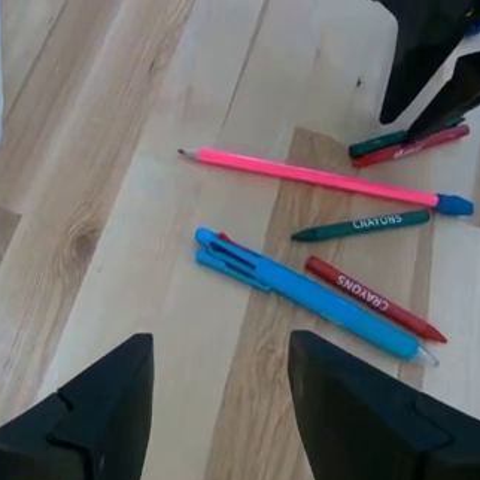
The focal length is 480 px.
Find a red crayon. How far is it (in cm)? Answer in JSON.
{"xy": [373, 297], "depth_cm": 26.8}
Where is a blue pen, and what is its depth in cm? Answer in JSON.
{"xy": [306, 285], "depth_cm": 25.9}
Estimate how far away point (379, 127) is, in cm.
31.0
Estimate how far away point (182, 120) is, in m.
0.292
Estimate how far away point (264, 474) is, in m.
0.238
